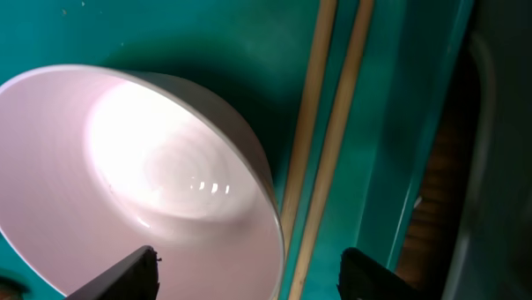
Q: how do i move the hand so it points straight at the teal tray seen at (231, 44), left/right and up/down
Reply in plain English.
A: Move 7 millimetres to the left and 65 millimetres up.
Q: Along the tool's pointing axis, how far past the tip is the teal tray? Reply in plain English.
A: Something like 48 millimetres.
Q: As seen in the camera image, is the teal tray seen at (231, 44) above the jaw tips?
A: Yes.
